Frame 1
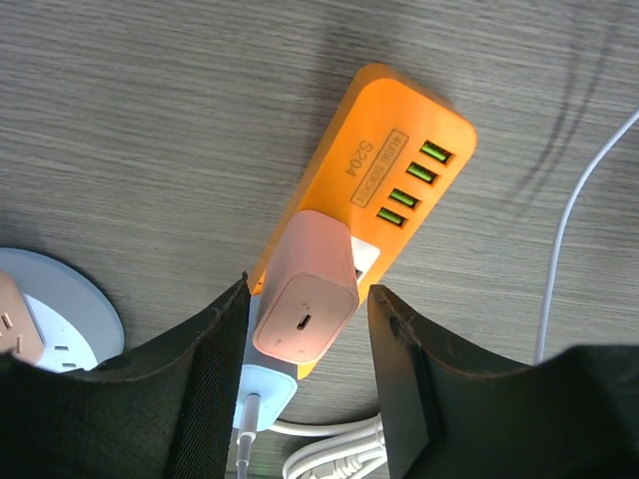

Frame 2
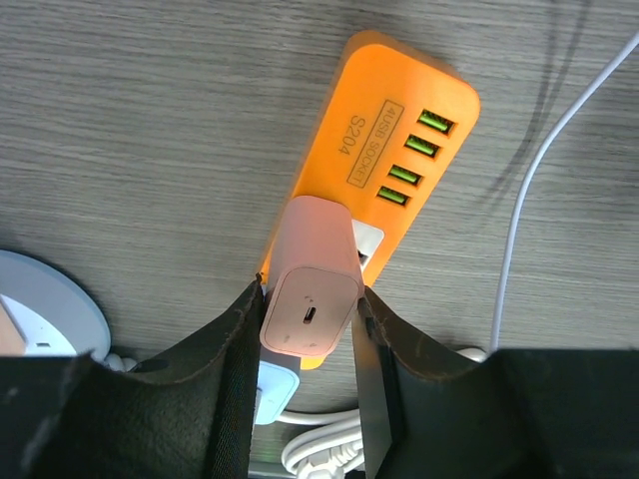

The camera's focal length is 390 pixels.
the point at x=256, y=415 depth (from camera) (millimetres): 164
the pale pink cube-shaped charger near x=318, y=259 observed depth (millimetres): 119
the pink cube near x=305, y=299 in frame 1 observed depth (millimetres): 128
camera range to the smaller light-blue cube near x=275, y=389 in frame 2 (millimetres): 156
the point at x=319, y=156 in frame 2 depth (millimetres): 141
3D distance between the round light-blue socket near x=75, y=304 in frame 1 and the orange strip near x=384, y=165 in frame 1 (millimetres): 171
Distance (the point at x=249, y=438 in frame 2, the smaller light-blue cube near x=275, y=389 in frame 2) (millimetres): 51
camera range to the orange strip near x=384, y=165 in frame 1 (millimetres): 145
